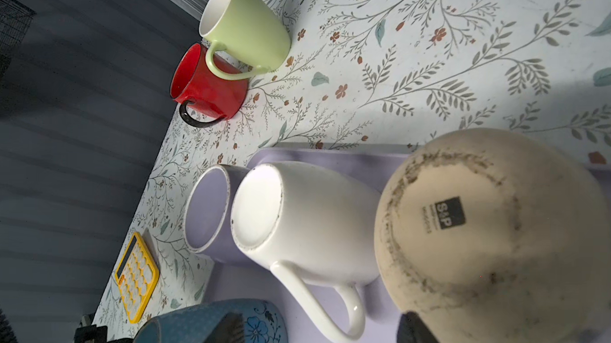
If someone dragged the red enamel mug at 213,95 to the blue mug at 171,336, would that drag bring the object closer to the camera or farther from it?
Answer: closer
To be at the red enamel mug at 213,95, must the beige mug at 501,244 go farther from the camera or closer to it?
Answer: farther
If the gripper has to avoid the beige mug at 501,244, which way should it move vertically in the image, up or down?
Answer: down
